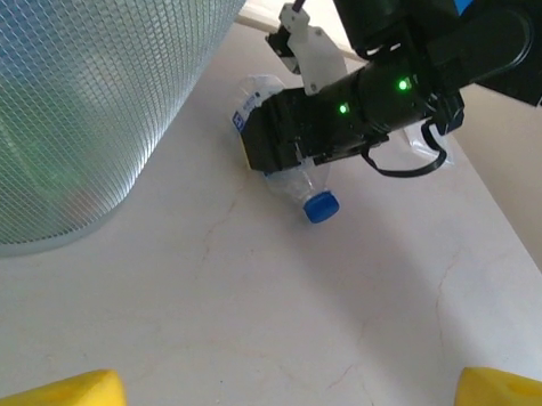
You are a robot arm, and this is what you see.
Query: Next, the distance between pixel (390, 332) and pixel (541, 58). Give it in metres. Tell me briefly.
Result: Approximately 0.272 metres.
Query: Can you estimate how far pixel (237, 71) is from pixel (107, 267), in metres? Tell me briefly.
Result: Straight line: 0.324 metres.
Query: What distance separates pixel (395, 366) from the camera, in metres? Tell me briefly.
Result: Roughly 0.402 metres.
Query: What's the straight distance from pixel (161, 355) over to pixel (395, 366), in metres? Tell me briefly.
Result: Straight line: 0.219 metres.
